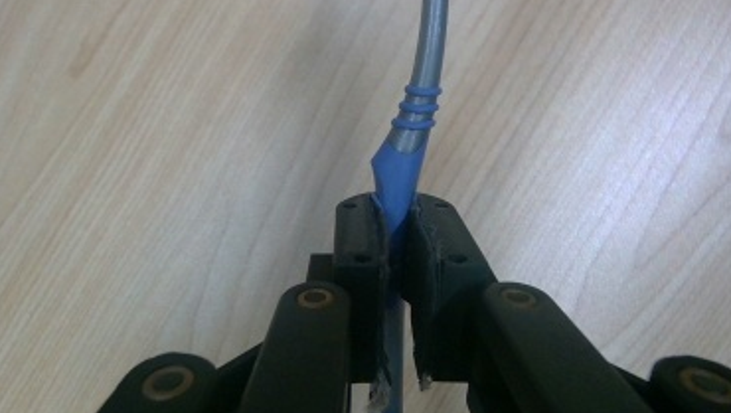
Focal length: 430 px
What is the distance between the blue handle at 392,178 and pixel 447,408, measured point to point? Report lengths in centimetres.
Answer: 9.6 centimeters
Next, the distance between pixel 242,113 and pixel 682,228. Report lengths in centimetres.
Answer: 16.0 centimeters
How far away from the viewer does pixel 447,408 sit? Report lengths in centimetres.
Answer: 14.9 centimeters
In this picture, how far from the camera is pixel 330,2? Report lengths in centimetres.
Answer: 16.4 centimeters
So how far away from us is the blue handle at 392,178 in this picture? Report lengths in centimetres.
Answer: 9.8 centimeters
